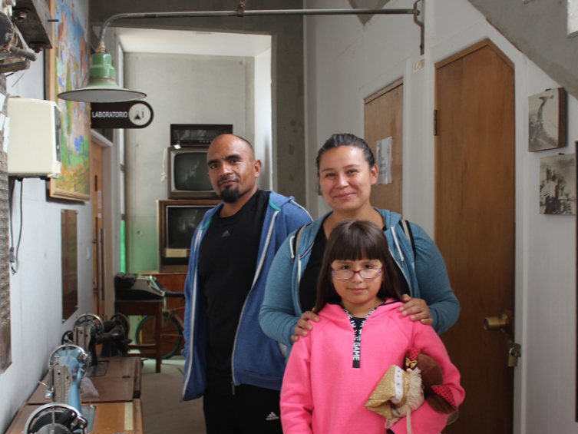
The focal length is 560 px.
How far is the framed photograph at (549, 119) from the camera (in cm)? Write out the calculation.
Endpoints: (547, 89), (547, 149)
Actual span ≈ 18.3 cm
Span in pixels = 149 - 89 = 60 px
Depth = focal length × actual span / span in pixels = 560 × 18.3 / 60 = 170.8 cm
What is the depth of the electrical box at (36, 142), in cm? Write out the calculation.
Endpoints: (34, 98), (34, 176)
Actual span ≈ 27.2 cm
Span in pixels = 176 - 98 = 78 px
Depth = focal length × actual span / span in pixels = 560 × 27.2 / 78 = 195.3 cm
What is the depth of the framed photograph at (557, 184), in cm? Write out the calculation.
Endpoints: (559, 154), (559, 214)
Actual span ≈ 18.2 cm
Span in pixels = 214 - 154 = 60 px
Depth = focal length × actual span / span in pixels = 560 × 18.2 / 60 = 169.9 cm
